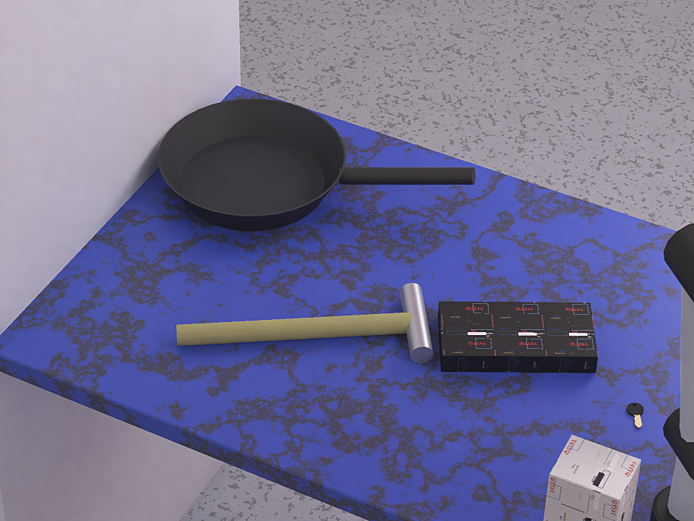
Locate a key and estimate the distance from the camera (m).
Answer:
[635, 412], 2.277 m

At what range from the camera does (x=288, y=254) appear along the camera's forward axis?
8.119ft

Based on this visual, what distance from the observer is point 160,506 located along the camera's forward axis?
297.2 cm

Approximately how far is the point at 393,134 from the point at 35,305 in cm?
148.7

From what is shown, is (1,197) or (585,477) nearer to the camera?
(585,477)

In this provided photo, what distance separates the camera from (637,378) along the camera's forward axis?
2.322 m

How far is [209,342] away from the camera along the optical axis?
2341 millimetres

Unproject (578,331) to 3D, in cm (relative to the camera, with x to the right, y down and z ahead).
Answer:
(27.1, 8.3, 234.0)

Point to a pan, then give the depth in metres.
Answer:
(269, 164), 2.599 metres

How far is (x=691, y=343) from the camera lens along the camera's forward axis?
1934 millimetres

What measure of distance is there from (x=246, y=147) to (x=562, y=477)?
0.786m

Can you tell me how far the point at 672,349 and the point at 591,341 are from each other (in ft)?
0.345

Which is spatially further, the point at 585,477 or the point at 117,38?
the point at 117,38

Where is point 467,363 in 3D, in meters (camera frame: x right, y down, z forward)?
(0.139, 0.119, 2.315)

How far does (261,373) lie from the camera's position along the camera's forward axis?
7.605ft

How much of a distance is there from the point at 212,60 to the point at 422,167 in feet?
1.104

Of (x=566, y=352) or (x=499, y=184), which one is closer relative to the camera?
(x=566, y=352)

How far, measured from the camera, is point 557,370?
2324 mm

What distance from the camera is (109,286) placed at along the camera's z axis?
2425mm
